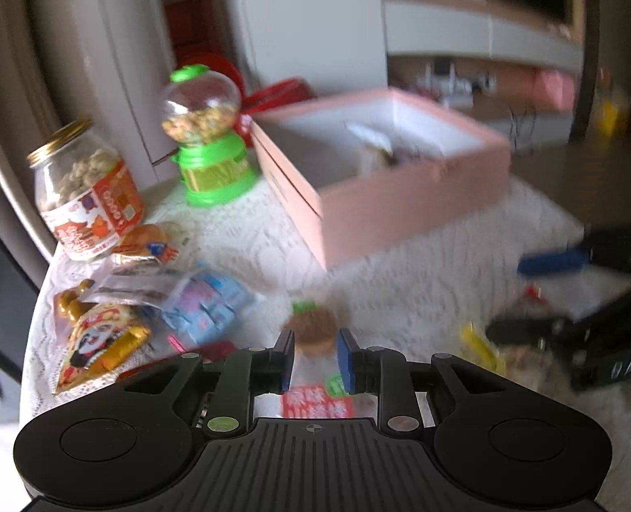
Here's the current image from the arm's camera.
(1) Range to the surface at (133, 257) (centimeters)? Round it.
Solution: Close to 23 centimeters.
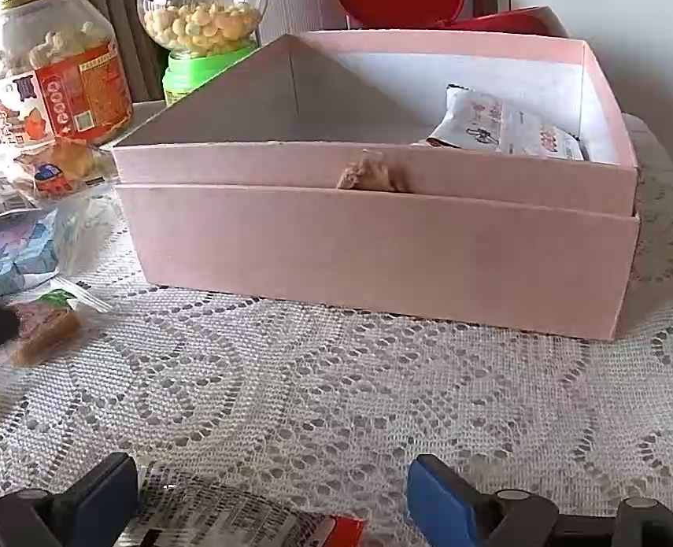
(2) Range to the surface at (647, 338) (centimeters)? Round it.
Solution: Close to 19 centimeters.
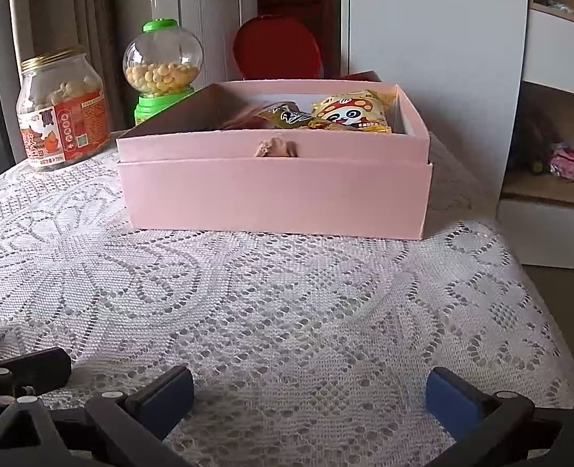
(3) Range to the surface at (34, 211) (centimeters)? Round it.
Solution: Close to 31 centimeters.
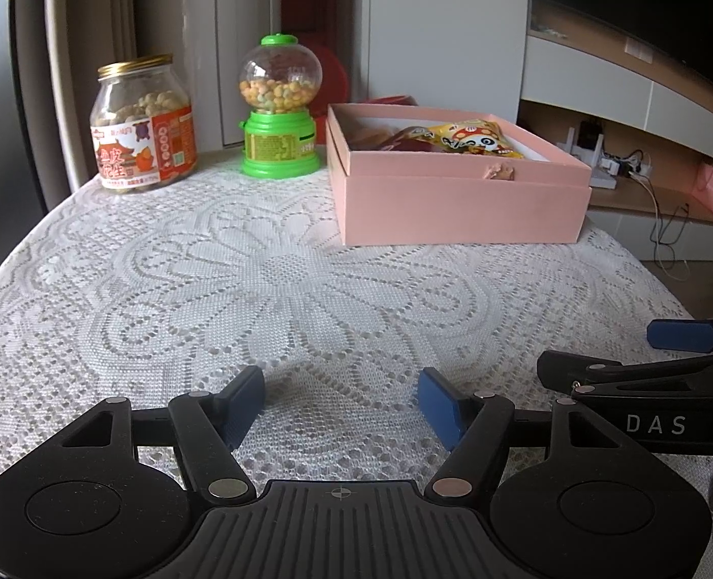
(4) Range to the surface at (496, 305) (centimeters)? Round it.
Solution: Close to 21 centimeters.
